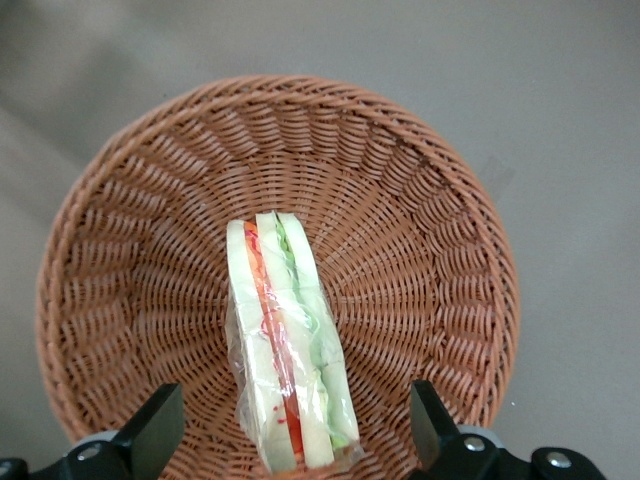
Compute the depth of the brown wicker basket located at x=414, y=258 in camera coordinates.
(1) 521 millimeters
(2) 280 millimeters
2
